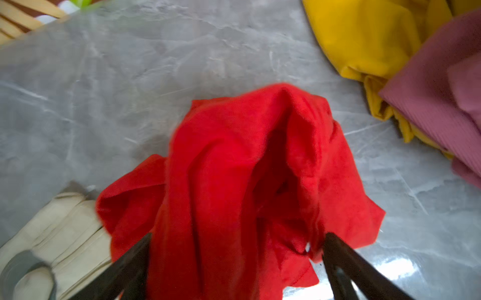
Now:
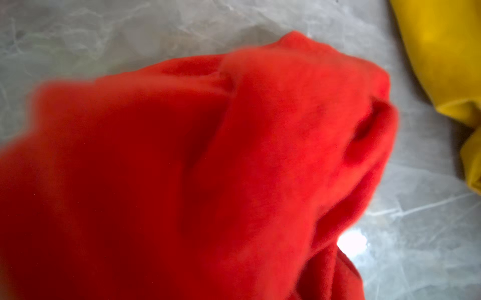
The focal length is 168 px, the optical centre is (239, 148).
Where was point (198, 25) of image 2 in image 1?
[218, 55]
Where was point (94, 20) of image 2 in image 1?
[174, 60]
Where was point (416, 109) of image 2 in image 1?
[336, 79]
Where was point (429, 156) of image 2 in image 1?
[348, 103]
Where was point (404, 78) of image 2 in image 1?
[326, 64]
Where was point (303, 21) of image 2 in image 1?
[268, 46]
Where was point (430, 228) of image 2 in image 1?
[356, 145]
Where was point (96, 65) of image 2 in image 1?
[174, 78]
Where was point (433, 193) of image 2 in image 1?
[355, 124]
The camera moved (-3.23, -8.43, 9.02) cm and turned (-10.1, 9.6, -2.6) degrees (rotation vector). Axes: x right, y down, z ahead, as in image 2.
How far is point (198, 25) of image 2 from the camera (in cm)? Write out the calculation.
Match in image 1: (218, 55)
Lens distortion: small, but non-square pixels can throw off triangulation
Depth by eye ≈ 10.3 cm
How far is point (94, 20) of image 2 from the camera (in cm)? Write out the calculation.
Match in image 1: (174, 60)
Lens distortion: small, but non-square pixels can throw off triangulation
Depth by eye ≈ 10.0 cm
